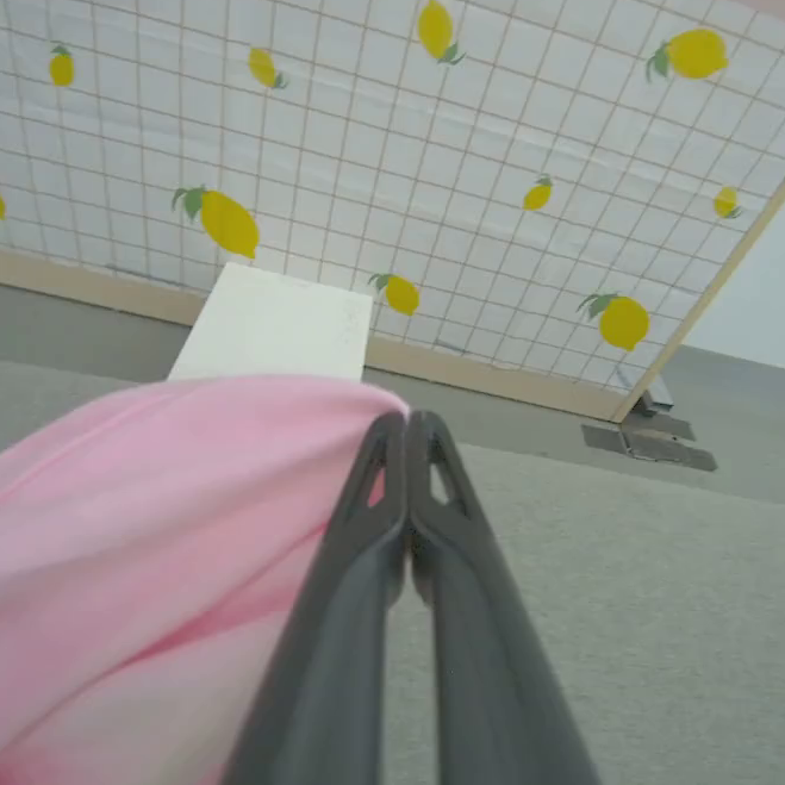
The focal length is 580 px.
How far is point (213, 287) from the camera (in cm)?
78.8
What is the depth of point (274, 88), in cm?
66.1
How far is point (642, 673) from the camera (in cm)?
29.6
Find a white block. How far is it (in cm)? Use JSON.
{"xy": [279, 325], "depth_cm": 76.7}
